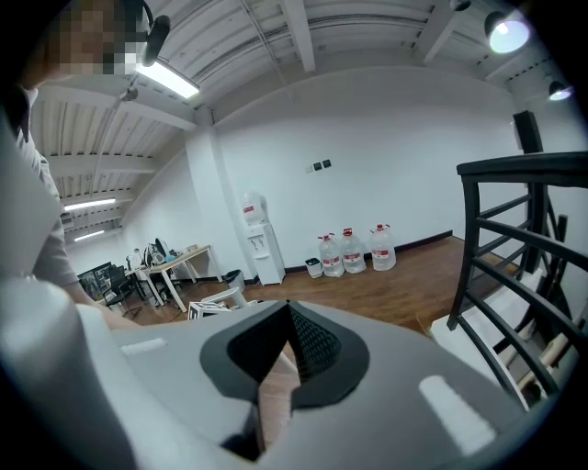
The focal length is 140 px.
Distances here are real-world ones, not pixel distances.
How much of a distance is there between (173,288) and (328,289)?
83.58 inches

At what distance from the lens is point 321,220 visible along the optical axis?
1818 millimetres

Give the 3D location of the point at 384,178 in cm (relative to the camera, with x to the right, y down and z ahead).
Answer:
(118.5, -67.5, 149.9)

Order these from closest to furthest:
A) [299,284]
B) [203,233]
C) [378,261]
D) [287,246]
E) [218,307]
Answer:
[218,307] < [378,261] < [299,284] < [287,246] < [203,233]

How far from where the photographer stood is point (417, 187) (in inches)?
55.32

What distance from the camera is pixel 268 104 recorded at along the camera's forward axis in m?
1.533

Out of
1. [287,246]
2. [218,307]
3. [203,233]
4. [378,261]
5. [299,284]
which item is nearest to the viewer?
[218,307]

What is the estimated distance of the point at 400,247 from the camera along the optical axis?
1637mm

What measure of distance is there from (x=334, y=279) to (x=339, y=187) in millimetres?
1152

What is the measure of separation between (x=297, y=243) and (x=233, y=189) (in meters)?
1.259

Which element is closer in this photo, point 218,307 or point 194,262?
point 218,307

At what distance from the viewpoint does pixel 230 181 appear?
196.3 centimetres

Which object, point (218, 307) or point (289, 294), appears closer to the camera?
point (218, 307)

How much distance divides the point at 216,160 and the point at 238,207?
773 millimetres

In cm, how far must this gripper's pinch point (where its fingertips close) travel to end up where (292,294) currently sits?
162.5

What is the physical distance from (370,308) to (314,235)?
3.708ft

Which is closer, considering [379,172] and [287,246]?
[379,172]

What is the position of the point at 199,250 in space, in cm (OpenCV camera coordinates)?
(-156.0, 31.5, 212.7)

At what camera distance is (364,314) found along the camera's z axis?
0.989 m

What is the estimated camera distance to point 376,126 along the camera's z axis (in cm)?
133.9

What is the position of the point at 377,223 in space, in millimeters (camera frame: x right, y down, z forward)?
(1140, -110, 1659)

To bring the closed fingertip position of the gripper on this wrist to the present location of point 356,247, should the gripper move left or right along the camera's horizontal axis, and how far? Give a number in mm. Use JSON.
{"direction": "right", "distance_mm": 811}

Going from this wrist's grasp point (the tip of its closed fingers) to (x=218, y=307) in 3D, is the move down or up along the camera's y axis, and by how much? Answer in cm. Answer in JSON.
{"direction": "down", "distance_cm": 10.6}

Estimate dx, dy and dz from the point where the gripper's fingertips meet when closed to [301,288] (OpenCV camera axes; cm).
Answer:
(14.3, 65.1, 153.2)

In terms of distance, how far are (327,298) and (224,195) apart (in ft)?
6.092

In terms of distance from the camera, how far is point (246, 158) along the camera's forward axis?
1.822m

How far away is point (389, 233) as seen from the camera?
1.404 m
